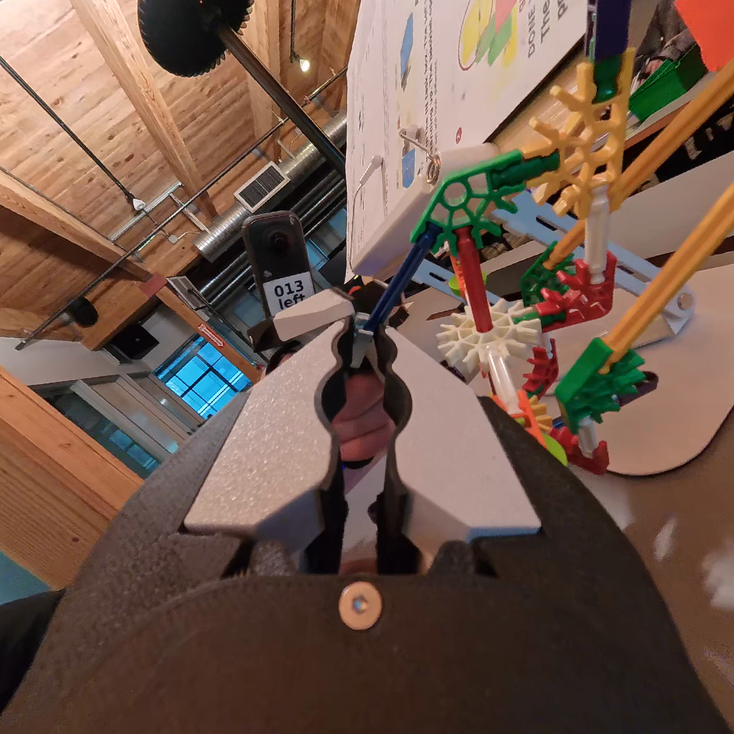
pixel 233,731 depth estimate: 4.0 centimetres
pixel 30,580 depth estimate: 305.4 centimetres
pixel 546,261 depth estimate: 12.8 centimetres
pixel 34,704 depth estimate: 4.5 centimetres
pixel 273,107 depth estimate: 413.1 centimetres
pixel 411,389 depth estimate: 9.6 centimetres
